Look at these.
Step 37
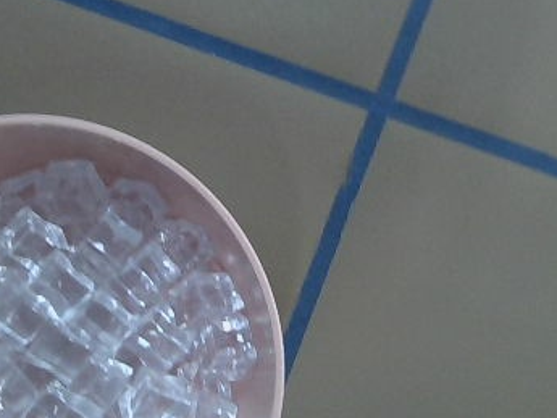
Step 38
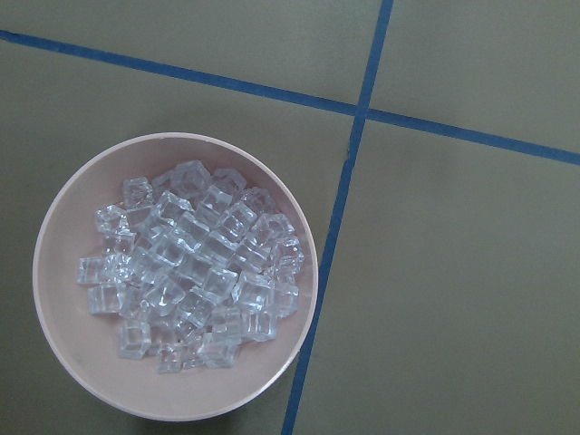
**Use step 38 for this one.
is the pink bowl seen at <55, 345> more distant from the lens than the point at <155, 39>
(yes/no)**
No

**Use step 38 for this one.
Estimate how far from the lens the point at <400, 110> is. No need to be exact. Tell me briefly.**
About 380 millimeters.

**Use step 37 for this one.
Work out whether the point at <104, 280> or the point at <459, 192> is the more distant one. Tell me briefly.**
the point at <459, 192>

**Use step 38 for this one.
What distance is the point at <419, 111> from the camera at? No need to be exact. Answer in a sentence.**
The camera is 380 millimeters from the point at <419, 111>.

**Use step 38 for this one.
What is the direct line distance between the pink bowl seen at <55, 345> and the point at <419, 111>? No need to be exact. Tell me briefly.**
350 millimeters

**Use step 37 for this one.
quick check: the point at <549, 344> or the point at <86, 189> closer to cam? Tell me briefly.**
the point at <86, 189>

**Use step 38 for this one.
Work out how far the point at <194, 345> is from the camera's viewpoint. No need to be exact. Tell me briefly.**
Looks like 344 millimeters.

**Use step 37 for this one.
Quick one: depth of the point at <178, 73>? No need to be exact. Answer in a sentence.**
It's about 383 millimeters away.

